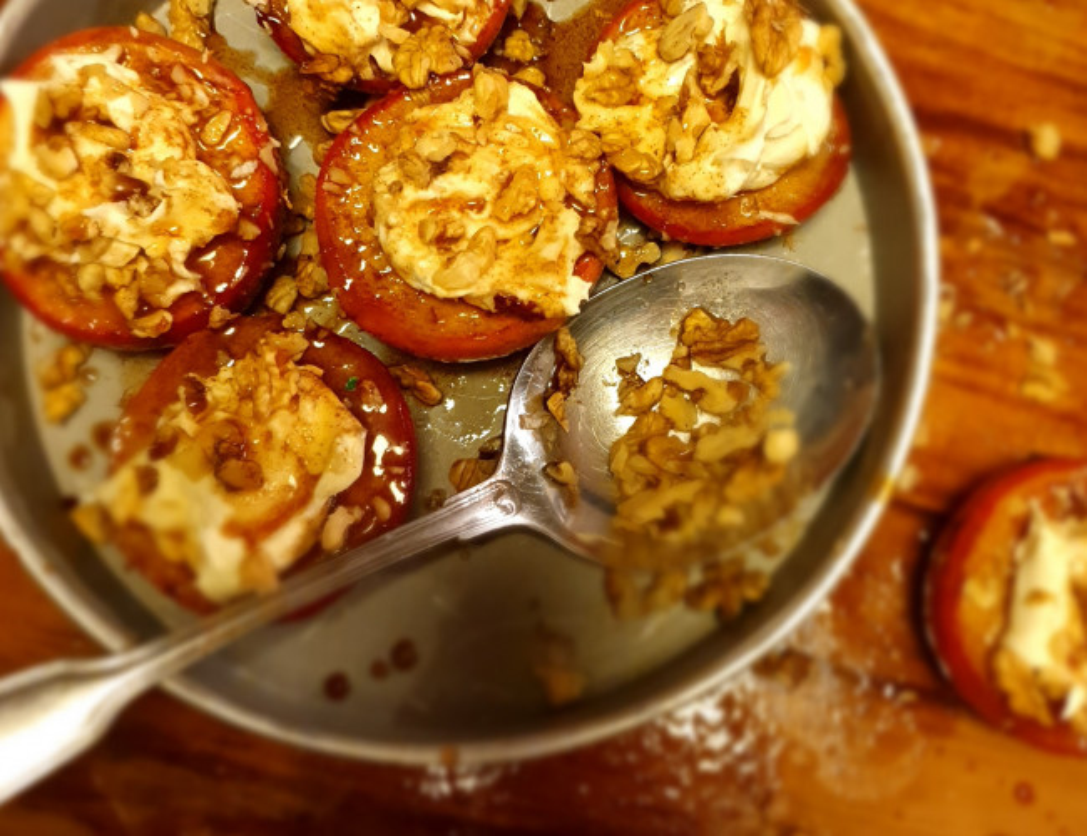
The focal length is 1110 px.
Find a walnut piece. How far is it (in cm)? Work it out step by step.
Pixel: (64, 383)
Edge pixels: (54, 422), (74, 343)
Apparent size = sqrt((74 - 54)^2 + (422 - 343)^2) = 81 px
Physical size: about 1.7 cm
Distance from the camera = focal length * physical size / apparent size = 1110 * 1.7 / 81 = 23.3 cm
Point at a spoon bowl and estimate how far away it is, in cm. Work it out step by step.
Pixel: (651, 331)
Edge pixels: (504, 448), (862, 315)
Apparent size = sqrt((862 - 504)^2 + (448 - 315)^2) = 382 px
Physical size: about 9.4 cm
Distance from the camera = focal length * physical size / apparent size = 1110 * 9.4 / 382 = 27.3 cm
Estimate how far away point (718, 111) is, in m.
0.27
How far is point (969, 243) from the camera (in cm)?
28.3
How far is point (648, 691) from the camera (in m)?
0.25
